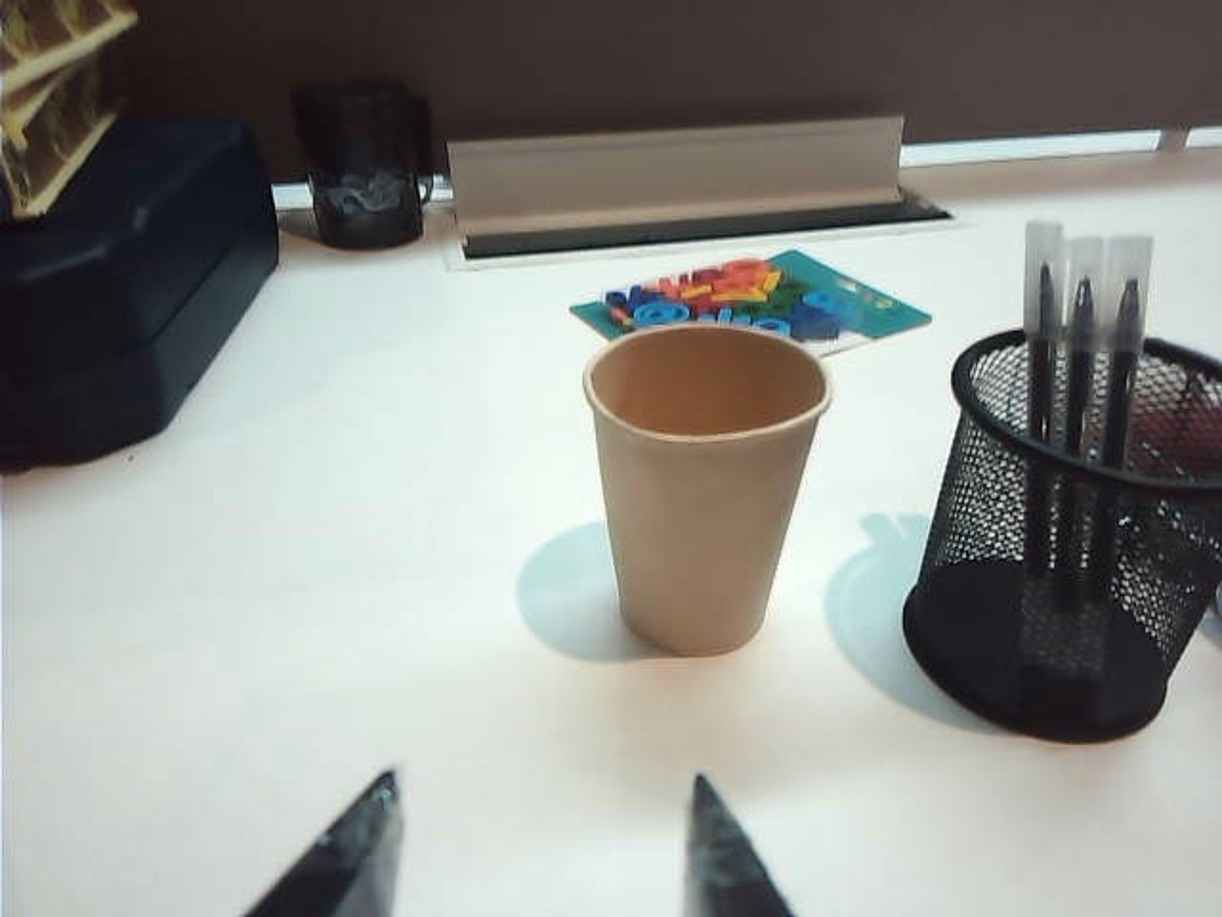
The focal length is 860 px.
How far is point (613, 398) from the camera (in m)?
0.283
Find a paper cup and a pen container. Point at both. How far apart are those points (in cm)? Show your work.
Paper cup: pixel (707, 409), depth ≈ 30.3 cm
Pen container: pixel (1072, 572), depth ≈ 23.7 cm
Offset across the image ≈ 10.5 cm
Depth offset = 30.3 - 23.7 = 6.6 cm
Straight-line distance = √(offset across the image² + depth offset²) = √(10.5² + 6.6²) = 12.4 cm
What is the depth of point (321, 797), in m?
0.248
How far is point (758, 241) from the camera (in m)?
0.627
